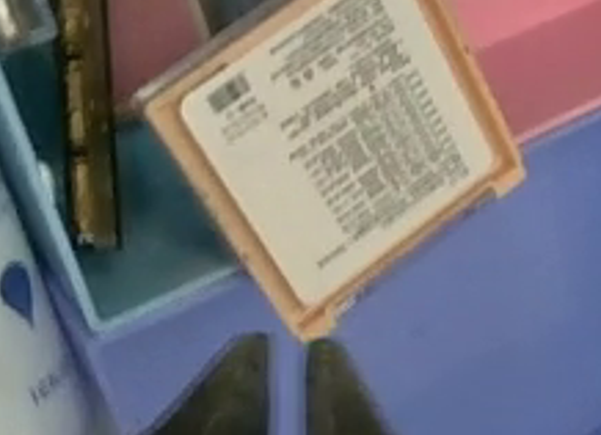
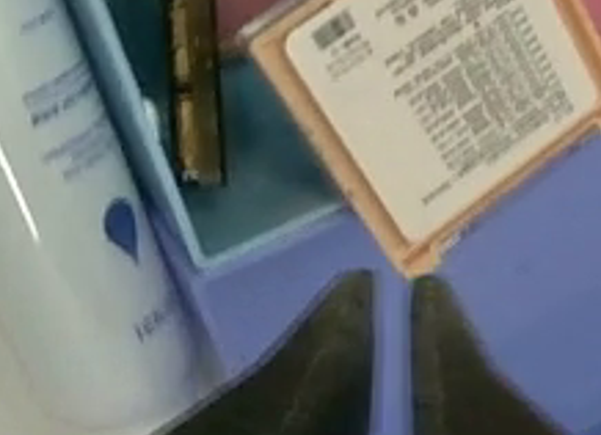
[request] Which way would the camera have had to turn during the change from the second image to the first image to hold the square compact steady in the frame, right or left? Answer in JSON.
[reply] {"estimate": "left"}
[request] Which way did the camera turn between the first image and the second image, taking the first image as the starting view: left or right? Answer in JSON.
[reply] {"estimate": "left"}
